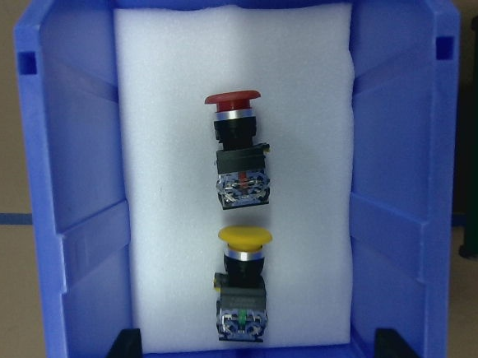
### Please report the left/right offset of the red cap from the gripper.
1.3 cm to the left

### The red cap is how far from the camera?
approximately 24.8 cm

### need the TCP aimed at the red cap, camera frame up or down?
up

